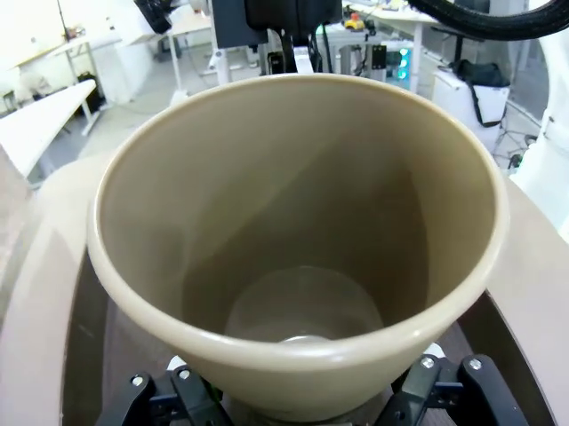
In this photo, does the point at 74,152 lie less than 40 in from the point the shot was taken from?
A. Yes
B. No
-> B
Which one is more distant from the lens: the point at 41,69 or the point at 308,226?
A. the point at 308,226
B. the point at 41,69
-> B
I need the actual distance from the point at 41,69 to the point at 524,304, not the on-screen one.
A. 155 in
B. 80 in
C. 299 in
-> A
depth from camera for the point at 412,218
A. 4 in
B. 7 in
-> A
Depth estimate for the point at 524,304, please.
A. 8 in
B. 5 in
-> A
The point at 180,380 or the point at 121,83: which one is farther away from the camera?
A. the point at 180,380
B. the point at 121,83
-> B
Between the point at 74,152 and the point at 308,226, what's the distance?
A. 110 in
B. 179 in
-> A
